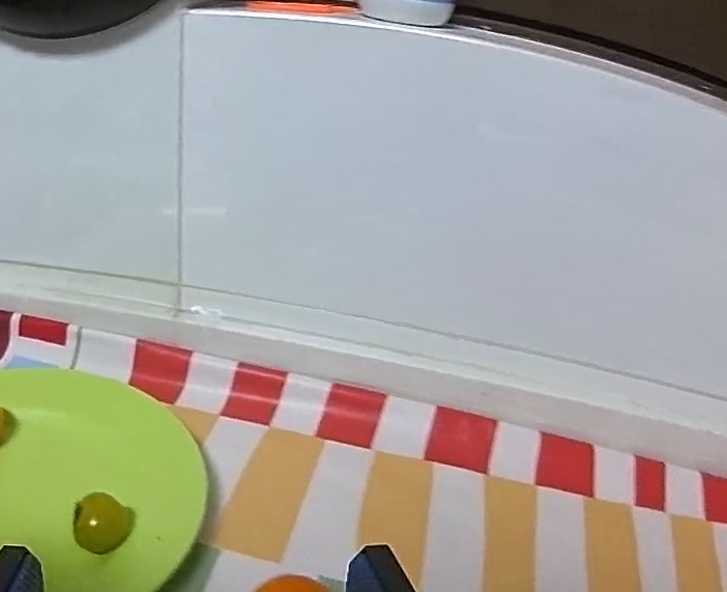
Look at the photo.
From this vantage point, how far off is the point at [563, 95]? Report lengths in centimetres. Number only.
35
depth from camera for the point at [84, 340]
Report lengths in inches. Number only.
16
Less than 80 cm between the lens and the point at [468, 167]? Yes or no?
Yes
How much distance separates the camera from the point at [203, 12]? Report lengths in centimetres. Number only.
34
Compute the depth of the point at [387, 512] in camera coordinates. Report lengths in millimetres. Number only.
342
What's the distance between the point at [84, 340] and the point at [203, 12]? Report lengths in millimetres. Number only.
239
